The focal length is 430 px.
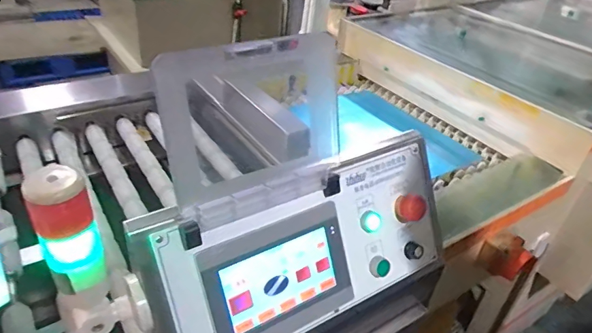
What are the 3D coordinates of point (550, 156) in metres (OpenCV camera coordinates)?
(0.639, -0.025, 1.087)

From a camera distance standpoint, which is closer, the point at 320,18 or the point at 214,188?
the point at 214,188

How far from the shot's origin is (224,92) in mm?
1231

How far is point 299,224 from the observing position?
0.558 m

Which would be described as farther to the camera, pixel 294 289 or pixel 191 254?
pixel 294 289

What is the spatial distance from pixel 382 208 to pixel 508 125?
733 millimetres

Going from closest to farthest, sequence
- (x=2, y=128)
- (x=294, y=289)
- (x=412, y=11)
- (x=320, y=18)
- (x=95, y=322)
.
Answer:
(x=95, y=322), (x=294, y=289), (x=2, y=128), (x=320, y=18), (x=412, y=11)

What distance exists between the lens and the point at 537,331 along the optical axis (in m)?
1.939

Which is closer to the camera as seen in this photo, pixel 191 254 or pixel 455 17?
pixel 191 254

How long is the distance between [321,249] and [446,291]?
50.6cm

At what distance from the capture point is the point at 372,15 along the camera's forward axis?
1762mm

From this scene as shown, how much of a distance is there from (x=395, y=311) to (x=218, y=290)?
0.345 meters

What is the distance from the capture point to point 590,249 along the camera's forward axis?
3.934ft

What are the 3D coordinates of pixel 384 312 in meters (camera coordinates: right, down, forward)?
(0.144, 0.238, 0.704)

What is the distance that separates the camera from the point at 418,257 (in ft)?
2.180

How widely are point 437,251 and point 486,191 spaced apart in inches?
17.84

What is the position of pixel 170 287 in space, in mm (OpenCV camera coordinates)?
(-142, 137, 489)

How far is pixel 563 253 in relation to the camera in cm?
128.2

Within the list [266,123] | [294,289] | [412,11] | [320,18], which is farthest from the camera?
[412,11]

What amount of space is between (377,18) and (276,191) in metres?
1.428

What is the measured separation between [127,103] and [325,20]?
86.9cm

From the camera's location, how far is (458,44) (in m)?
1.550

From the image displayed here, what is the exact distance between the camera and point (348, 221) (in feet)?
1.984
